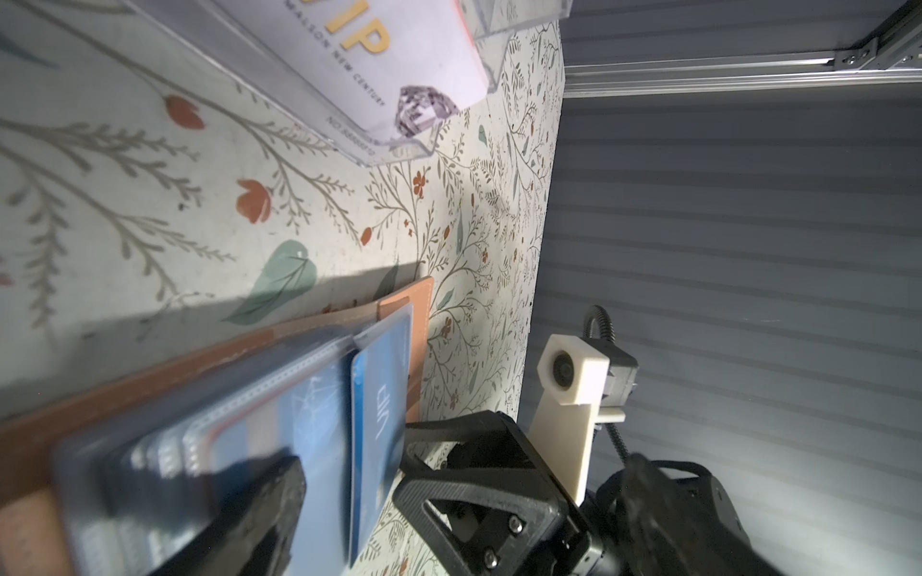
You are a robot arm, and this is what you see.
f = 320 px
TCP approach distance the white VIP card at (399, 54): 47 mm
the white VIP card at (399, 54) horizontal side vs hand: Left
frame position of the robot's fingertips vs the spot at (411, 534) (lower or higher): Higher
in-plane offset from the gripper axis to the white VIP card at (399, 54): Left: 16 mm and up: 102 mm
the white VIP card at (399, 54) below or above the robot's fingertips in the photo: Above
